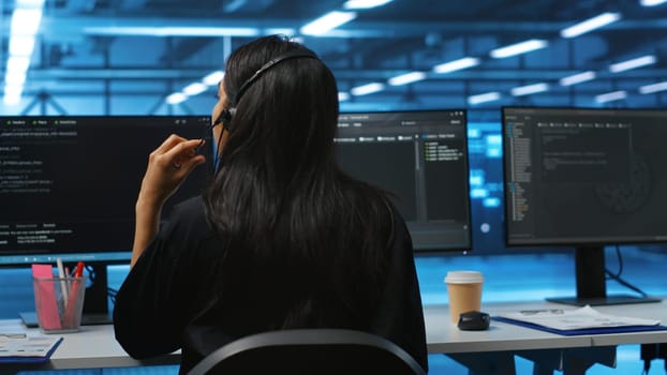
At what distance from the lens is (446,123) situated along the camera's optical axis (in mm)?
2289

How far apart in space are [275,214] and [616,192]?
1.53 metres

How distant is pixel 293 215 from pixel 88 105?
1.84m

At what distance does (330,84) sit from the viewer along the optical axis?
1.28 m

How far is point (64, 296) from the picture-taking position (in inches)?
74.8

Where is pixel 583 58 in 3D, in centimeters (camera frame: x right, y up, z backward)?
(101, 52, -333)

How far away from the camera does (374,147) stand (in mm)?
2262

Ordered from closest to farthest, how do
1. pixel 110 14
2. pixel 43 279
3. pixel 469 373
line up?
pixel 43 279 < pixel 469 373 < pixel 110 14

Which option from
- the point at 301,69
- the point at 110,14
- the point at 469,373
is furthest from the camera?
the point at 110,14

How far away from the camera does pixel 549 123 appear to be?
2.36 m

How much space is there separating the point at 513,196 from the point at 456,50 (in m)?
1.06

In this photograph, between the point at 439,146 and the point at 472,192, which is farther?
the point at 472,192

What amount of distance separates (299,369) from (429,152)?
1.49 m

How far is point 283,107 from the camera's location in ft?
4.07

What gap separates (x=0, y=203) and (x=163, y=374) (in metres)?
0.94

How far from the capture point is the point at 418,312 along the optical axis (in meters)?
1.32

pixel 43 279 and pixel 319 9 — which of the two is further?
pixel 319 9

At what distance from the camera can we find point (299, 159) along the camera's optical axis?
1244mm

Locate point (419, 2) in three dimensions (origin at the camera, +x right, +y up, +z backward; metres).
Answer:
(0.33, 0.72, -3.20)

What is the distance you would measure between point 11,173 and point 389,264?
1.21 meters

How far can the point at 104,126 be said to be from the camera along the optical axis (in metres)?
2.12

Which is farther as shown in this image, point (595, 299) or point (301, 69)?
point (595, 299)

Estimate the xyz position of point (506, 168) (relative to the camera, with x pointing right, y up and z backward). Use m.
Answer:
(0.48, 0.05, -2.30)
